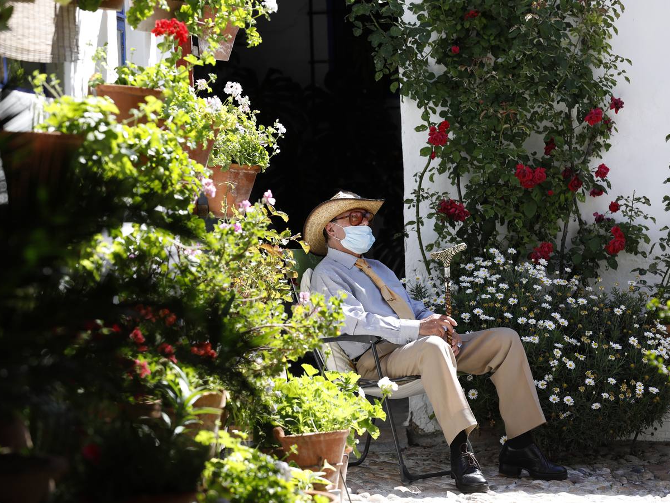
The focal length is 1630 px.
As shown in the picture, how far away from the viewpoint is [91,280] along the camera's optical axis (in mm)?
3530

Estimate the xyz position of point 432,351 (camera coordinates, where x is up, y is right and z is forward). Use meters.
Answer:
(-0.46, 0.45, 7.56)

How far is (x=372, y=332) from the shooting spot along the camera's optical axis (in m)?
7.79

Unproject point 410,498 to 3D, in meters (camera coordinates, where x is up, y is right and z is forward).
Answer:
(-1.08, 0.33, 7.15)

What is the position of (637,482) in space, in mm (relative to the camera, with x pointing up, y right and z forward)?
(-1115, 1466, 7887)

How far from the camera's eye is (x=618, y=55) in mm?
9791

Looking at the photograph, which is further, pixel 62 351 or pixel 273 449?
pixel 273 449

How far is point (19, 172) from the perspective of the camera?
9.36 feet

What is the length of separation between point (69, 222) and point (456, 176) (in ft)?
24.3

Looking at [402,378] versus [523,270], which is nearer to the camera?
[402,378]

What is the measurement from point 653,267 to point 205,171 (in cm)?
530

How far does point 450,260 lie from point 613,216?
1.76 metres

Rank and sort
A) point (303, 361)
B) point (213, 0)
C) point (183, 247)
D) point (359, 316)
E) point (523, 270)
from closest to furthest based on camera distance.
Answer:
point (183, 247) < point (213, 0) < point (359, 316) < point (523, 270) < point (303, 361)

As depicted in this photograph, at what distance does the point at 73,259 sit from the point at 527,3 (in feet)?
23.2

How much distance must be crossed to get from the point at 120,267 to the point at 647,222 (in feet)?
20.8

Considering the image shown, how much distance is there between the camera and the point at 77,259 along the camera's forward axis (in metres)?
2.92

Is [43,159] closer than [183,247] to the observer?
Yes

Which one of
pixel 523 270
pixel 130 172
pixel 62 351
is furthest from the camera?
pixel 523 270

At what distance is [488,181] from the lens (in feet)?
32.7

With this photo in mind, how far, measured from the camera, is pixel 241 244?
4772 mm

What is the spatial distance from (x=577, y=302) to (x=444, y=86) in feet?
5.45

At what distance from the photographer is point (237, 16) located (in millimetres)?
6171

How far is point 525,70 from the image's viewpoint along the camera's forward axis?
377 inches
